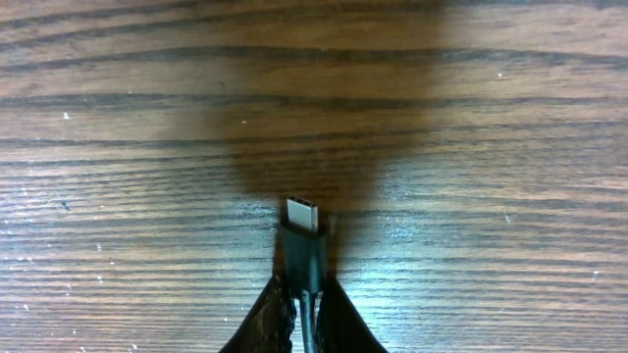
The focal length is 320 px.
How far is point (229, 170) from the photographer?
7.9cm

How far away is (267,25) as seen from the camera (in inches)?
2.43

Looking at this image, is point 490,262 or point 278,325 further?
point 490,262

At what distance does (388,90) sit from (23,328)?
155 mm

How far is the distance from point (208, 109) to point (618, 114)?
88 millimetres

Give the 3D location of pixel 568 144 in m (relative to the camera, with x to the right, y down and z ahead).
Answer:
(0.058, -0.007, 0.071)

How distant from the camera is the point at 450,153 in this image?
7.3cm

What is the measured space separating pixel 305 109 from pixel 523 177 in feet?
0.178

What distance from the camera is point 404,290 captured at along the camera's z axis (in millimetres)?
97

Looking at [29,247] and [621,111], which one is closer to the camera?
[621,111]

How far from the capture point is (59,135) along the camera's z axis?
0.252 feet

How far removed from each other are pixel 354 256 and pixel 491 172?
0.137 ft

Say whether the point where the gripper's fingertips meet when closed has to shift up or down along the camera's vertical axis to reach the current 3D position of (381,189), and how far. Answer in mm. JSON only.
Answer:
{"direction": "up", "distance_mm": 31}

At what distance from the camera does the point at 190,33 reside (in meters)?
0.063

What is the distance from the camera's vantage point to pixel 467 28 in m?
0.060

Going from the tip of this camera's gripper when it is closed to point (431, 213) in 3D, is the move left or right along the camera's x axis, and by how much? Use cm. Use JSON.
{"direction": "right", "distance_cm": 3.1}

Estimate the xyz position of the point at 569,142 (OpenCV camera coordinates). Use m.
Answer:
(0.058, -0.007, 0.070)

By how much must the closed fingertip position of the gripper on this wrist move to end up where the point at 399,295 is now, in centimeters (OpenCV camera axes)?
(2.8, 0.2, 0.3)

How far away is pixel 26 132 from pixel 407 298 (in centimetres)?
11.3

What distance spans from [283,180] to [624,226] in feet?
0.288

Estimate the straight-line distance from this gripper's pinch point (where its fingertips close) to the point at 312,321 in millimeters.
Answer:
9

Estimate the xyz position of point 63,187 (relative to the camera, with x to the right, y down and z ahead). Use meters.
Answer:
(-0.066, 0.003, 0.085)

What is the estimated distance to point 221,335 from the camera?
114 mm

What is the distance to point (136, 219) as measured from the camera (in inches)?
3.49
